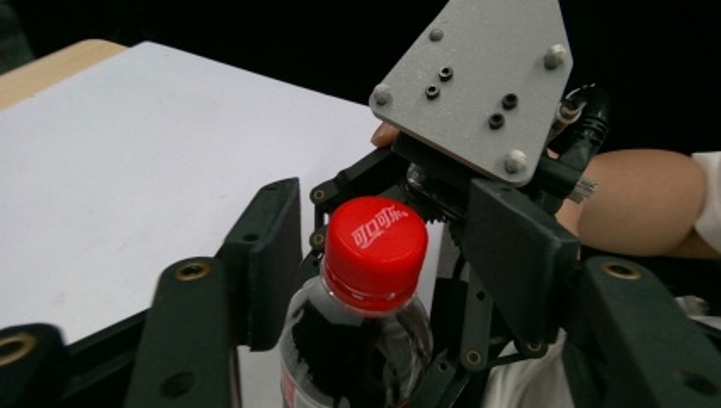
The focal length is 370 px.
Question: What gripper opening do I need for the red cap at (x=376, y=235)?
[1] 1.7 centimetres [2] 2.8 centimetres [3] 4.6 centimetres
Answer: [2] 2.8 centimetres

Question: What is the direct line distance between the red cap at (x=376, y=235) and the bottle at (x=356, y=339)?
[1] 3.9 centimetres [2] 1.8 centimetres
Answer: [1] 3.9 centimetres

